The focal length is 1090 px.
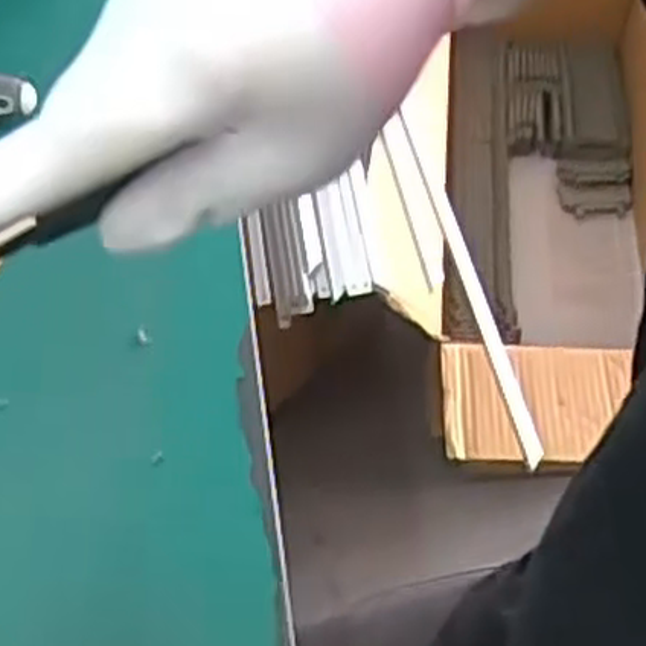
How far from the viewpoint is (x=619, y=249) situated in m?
1.32

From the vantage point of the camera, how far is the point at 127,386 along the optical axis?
60.2 centimetres

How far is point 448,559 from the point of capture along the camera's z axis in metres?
1.32

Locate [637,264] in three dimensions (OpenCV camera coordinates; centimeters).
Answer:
(37.9, -7.2, 131.7)

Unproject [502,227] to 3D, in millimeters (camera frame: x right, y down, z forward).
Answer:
(212, -114, 1292)

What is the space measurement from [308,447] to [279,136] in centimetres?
111.4

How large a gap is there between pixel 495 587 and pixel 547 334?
62.0 cm

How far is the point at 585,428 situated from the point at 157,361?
47.9 cm

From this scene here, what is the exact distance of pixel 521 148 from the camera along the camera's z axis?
140.5 centimetres

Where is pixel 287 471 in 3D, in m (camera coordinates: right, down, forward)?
(-0.045, 0.182, 1.376)

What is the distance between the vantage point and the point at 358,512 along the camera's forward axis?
136.5 cm

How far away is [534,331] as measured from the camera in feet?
3.98

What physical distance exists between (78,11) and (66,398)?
296 millimetres

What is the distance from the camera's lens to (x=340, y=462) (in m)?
1.39

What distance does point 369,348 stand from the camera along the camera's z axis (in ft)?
4.63

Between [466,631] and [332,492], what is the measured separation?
75.5 centimetres

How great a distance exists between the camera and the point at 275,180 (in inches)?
11.99
